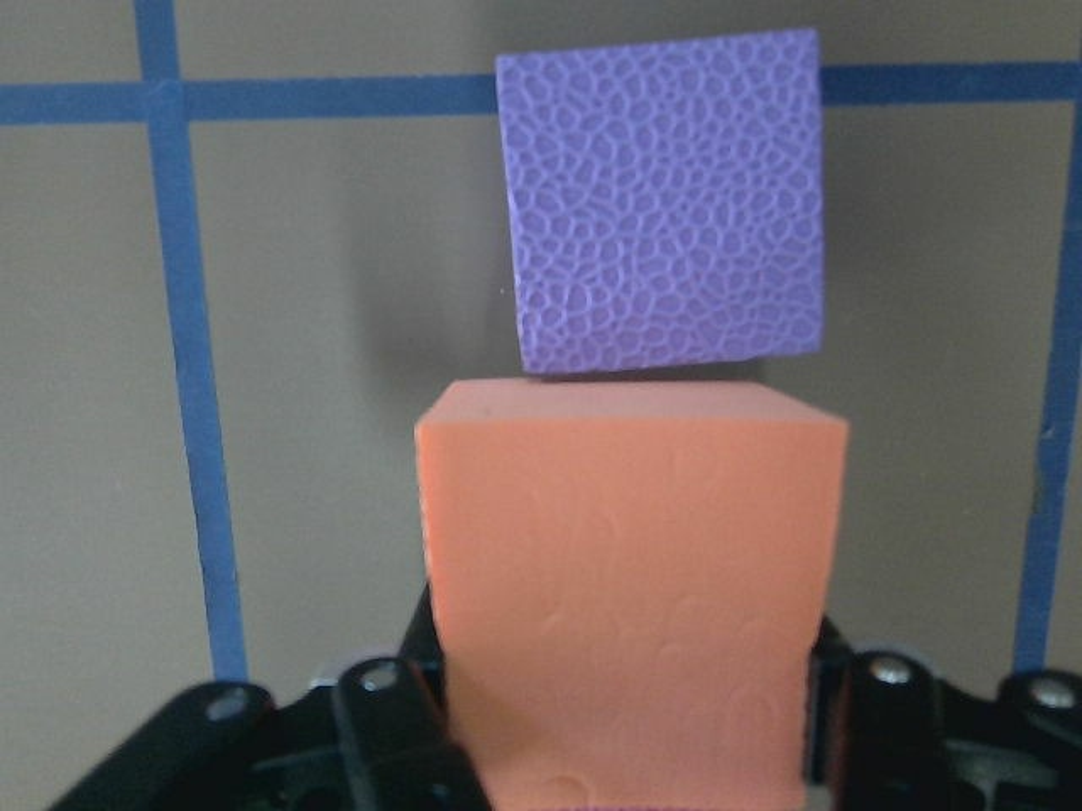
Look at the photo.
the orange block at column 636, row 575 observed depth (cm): 11.9
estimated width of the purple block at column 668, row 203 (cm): 5.8
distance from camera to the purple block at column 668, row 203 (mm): 145
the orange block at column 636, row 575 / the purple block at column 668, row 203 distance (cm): 6.8
